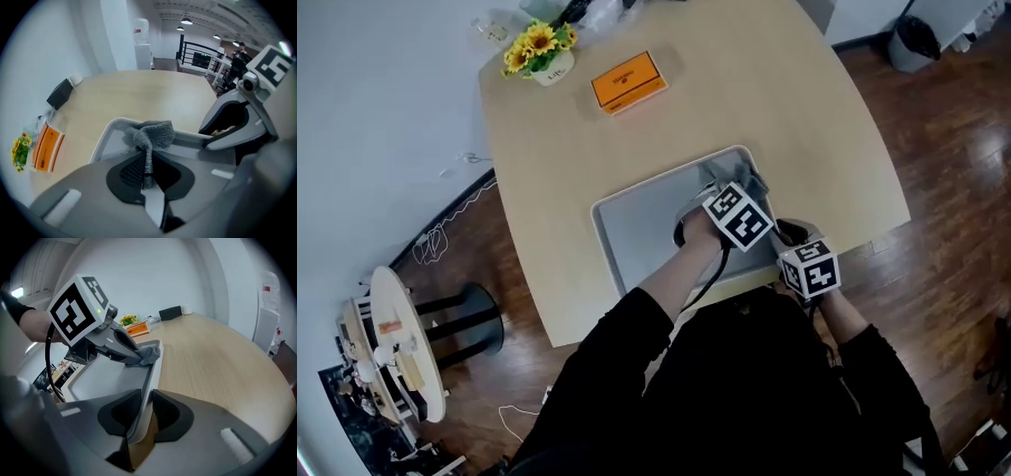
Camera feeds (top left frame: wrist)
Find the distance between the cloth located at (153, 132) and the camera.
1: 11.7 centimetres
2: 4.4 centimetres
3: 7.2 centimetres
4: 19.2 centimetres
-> 1
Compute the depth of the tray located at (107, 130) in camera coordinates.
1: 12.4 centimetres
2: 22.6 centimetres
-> 1
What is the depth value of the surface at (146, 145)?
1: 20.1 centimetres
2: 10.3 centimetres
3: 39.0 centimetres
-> 2
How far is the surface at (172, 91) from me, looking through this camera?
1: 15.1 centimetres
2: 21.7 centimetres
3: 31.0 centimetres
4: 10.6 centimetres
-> 2
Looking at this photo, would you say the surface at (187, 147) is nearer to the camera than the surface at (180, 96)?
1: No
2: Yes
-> 2
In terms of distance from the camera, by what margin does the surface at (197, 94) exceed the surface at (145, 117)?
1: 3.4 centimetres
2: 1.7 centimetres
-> 1
